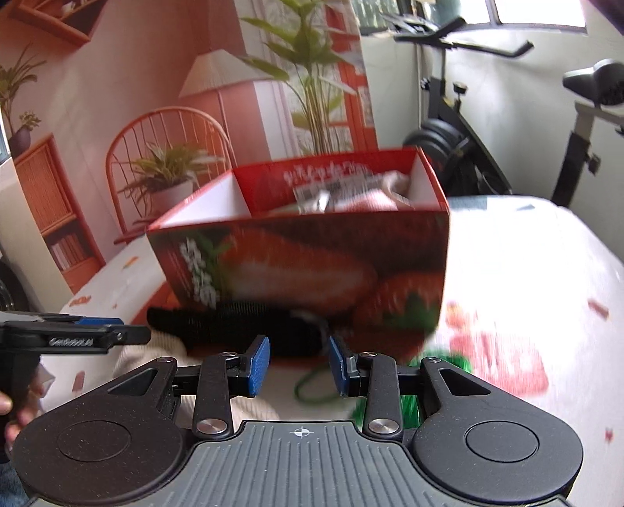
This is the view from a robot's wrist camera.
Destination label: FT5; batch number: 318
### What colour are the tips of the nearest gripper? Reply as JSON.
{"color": "blue"}

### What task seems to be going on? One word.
Tidying

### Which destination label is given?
The destination label is FT5.

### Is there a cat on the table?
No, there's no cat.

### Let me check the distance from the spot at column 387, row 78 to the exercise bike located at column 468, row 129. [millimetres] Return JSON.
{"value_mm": 576}

